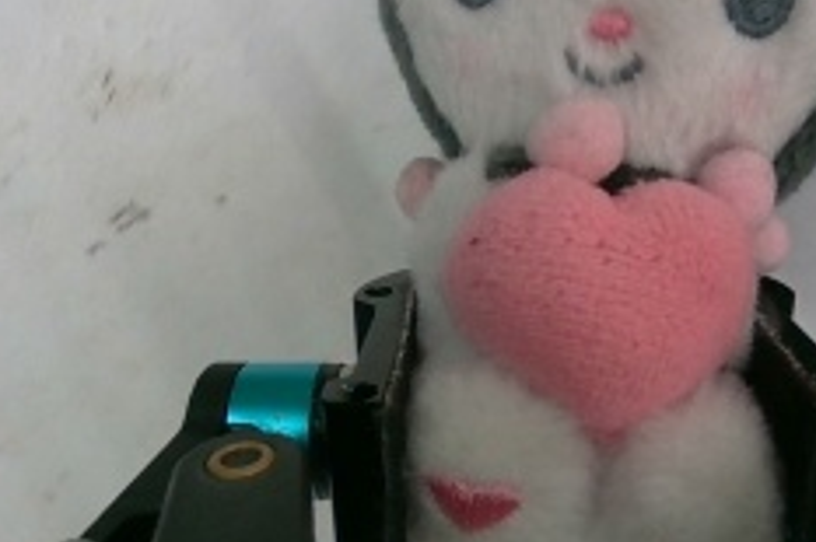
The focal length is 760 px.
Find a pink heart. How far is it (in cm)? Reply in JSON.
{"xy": [604, 277], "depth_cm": 5.7}
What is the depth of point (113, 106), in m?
0.18
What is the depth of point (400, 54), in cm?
7.6
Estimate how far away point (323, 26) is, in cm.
17.9
